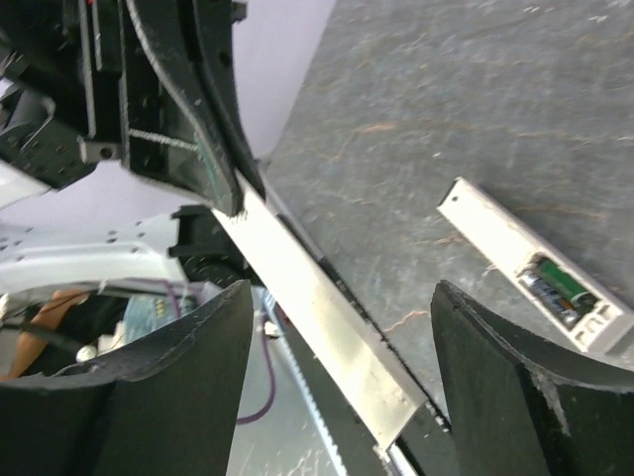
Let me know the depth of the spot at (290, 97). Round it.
75cm
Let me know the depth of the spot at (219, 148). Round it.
19cm
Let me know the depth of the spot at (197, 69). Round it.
20cm
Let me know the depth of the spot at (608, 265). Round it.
23cm
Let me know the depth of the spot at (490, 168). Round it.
32cm
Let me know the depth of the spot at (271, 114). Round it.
76cm
